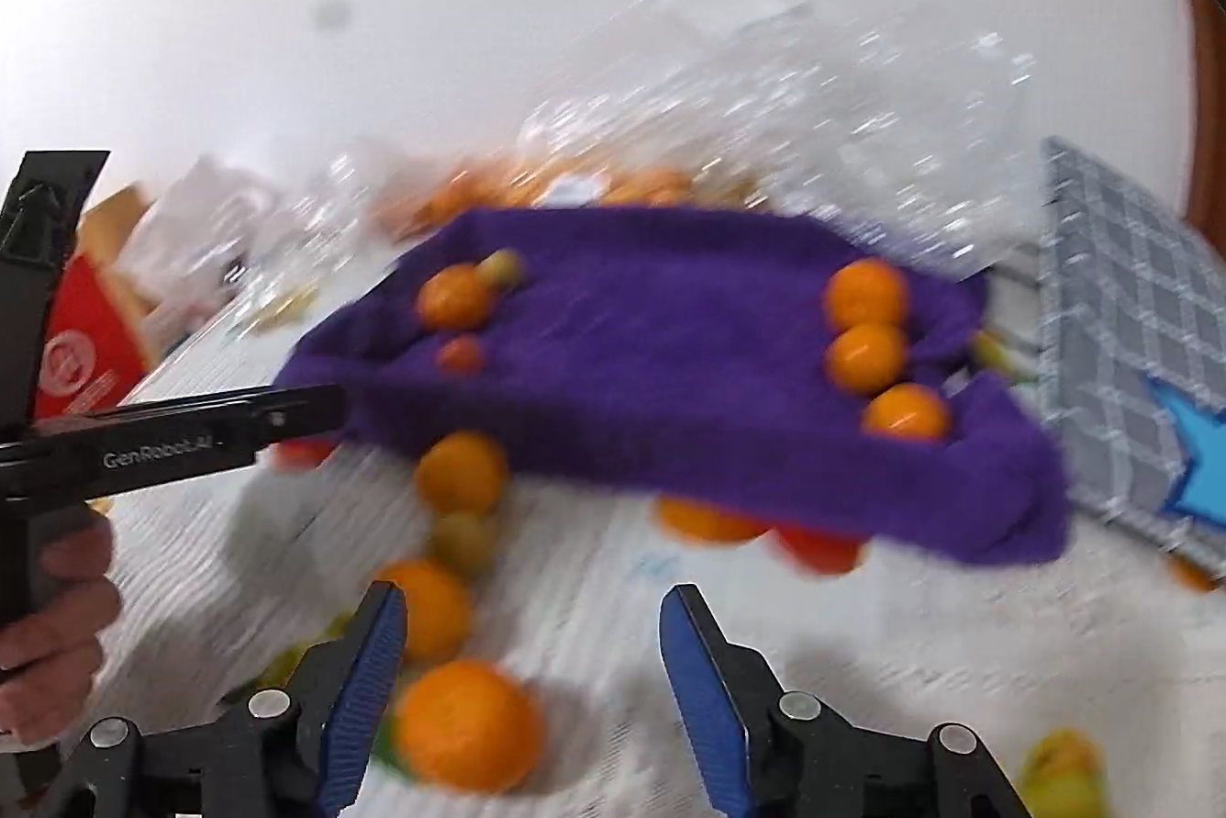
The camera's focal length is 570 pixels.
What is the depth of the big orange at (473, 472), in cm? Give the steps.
True size: about 3.6 cm
Edge pixels: (415, 472), (507, 472)
Apparent size = 507 - 415 = 92 px
Depth = focal length * true size / apparent size = 570 * 3.6 / 92 = 22.3 cm
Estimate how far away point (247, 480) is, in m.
0.274
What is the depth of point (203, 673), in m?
0.188
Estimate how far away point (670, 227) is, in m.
0.343
